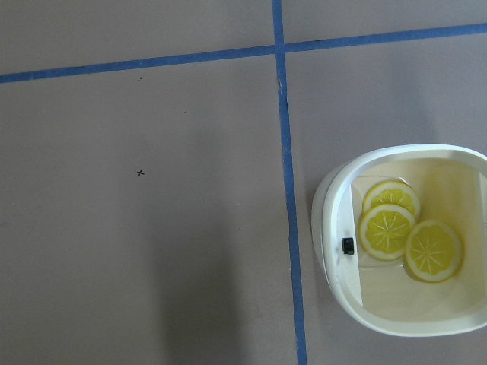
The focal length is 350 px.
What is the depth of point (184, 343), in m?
0.394
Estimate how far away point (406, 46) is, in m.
0.378
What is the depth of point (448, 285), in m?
0.313
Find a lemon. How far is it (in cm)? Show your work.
Position in the image: (434, 254)
Edge pixels: (412, 231), (453, 273)
Size in the image = sqrt((453 - 412)^2 + (273 - 231)^2) = 59 px
Actual size: about 5.6 cm
Depth = focal length * actual size / size in the image = 350 * 5.6 / 59 = 33.2 cm
